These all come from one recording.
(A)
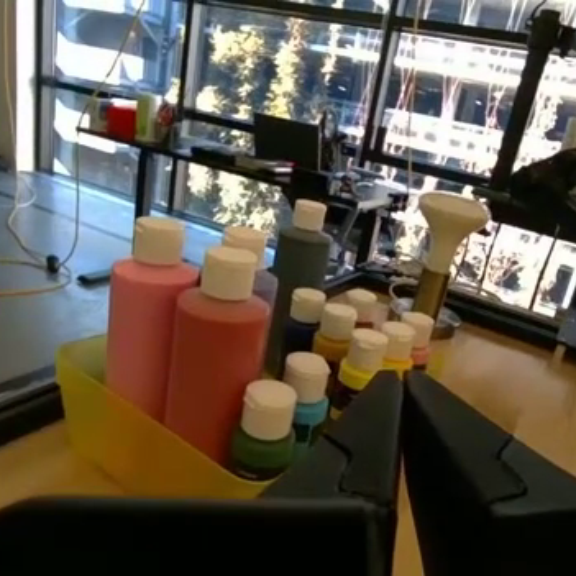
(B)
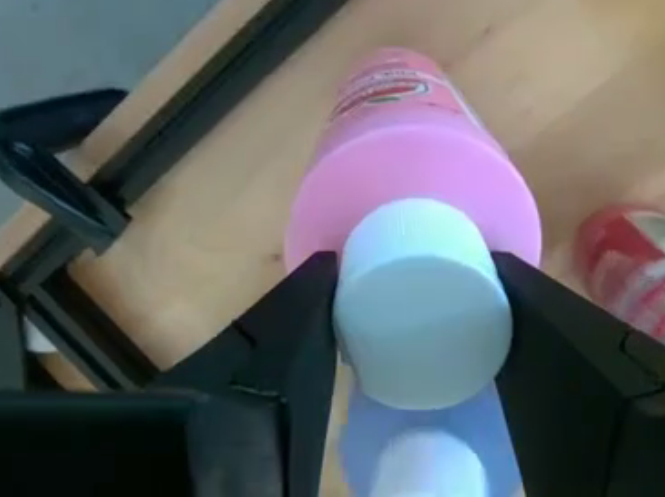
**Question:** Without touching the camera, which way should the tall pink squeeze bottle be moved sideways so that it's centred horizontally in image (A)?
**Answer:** right

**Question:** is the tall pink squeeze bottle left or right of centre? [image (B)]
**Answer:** right

